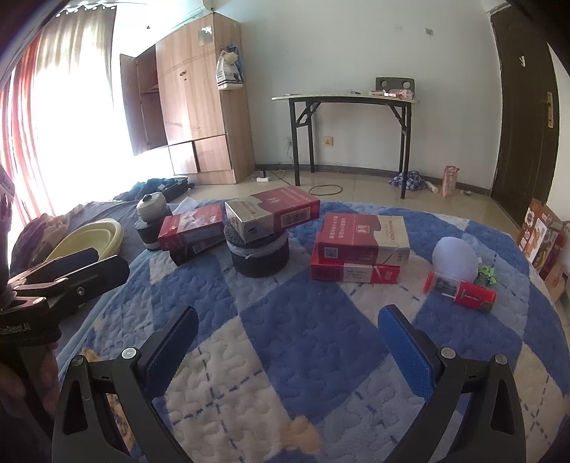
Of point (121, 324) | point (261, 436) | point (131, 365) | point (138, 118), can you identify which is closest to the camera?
point (131, 365)

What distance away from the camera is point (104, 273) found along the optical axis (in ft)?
0.444

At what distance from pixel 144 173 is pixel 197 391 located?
245.7cm

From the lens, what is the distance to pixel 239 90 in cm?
147.4

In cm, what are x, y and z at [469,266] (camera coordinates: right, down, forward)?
(18.0, 1.8, 15.9)

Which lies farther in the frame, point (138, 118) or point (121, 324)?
point (138, 118)

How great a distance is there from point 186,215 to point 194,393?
23.7 centimetres

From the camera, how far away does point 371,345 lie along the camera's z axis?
15.4cm

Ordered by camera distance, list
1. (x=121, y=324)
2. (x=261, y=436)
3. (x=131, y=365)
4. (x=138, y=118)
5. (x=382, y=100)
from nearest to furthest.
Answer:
(x=131, y=365) < (x=261, y=436) < (x=121, y=324) < (x=382, y=100) < (x=138, y=118)

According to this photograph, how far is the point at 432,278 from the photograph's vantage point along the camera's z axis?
176mm

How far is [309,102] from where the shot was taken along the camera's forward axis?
1.425 metres

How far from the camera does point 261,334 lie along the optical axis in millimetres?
182

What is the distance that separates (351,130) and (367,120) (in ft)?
0.526

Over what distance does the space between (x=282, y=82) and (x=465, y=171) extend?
167.9cm

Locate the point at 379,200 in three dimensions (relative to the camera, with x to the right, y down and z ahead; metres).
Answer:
(0.623, -0.316, 1.342)

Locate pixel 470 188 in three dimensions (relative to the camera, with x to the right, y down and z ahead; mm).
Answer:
(1576, -504, 1327)

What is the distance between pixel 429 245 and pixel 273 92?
1.844m

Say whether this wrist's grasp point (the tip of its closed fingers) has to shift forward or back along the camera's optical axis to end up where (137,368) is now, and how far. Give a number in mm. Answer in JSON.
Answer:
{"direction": "back", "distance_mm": 72}

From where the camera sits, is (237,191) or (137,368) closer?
(137,368)

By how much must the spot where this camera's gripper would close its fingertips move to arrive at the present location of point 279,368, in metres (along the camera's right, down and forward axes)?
(-0.005, 0.056, 0.024)

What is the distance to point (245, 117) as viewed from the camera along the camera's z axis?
1660 millimetres

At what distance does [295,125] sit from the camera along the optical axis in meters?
1.356

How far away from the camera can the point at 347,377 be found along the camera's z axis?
13.8 cm

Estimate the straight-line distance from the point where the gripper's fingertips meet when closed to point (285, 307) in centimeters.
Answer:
7.6

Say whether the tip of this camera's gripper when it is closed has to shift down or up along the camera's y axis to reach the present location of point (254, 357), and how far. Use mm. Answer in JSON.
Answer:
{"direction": "down", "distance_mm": 53}

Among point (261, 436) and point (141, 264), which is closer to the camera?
point (261, 436)

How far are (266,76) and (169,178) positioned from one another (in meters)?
1.298
